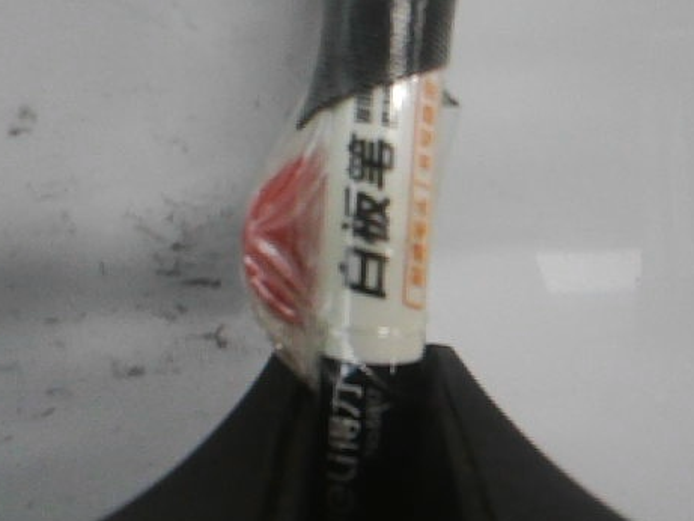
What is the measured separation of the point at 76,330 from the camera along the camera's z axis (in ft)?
0.58

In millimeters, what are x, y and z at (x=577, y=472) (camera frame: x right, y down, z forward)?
(65, 59, 210)

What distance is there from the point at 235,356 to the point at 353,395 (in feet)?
0.29

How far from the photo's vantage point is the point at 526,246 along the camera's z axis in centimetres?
16.8

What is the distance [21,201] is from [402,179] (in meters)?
0.10

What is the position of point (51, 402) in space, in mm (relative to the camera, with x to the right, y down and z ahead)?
(-74, 35, 190)

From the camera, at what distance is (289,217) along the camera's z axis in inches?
4.13

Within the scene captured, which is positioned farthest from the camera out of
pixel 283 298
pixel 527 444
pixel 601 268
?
pixel 601 268

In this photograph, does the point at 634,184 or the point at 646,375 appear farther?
the point at 646,375

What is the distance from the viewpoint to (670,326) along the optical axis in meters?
0.18

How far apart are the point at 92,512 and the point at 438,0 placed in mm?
179

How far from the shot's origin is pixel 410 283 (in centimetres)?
10.0

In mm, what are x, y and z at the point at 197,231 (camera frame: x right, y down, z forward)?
(-32, -6, 162)

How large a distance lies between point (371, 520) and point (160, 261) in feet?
0.28

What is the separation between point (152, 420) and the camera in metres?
0.20

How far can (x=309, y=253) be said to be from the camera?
4.03 inches

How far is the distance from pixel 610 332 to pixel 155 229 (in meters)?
0.11

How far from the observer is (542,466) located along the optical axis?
0.08 m

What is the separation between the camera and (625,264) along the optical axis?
17.1 cm

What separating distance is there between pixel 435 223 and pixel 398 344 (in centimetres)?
6.8

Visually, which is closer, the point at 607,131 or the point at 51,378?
the point at 607,131

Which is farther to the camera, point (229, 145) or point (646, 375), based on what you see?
point (646, 375)

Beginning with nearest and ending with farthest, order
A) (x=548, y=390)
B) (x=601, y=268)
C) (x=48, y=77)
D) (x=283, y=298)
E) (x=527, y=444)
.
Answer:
(x=527, y=444)
(x=283, y=298)
(x=48, y=77)
(x=601, y=268)
(x=548, y=390)
